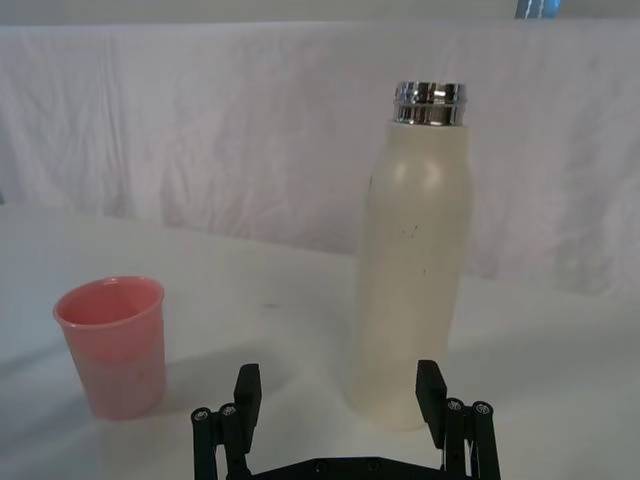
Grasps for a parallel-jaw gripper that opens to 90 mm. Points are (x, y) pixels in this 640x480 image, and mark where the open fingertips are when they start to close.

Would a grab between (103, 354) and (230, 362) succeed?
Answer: No

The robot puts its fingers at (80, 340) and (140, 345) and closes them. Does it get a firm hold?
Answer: No

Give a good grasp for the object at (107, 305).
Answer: [[43, 353], [183, 318]]

